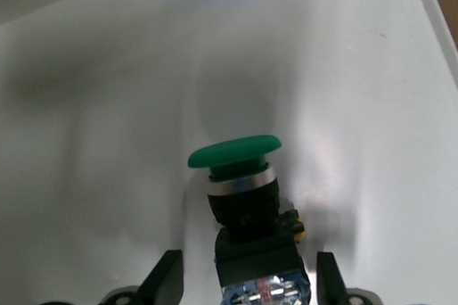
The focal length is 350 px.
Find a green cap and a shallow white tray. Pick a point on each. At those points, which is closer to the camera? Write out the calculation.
Green cap: at (233, 159), depth ~ 13.5 cm
Shallow white tray: at (306, 37), depth ~ 16.5 cm
Depths: 13.5 < 16.5
Answer: green cap
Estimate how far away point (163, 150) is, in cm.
16.5
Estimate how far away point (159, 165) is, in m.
0.166
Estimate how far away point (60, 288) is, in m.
0.167
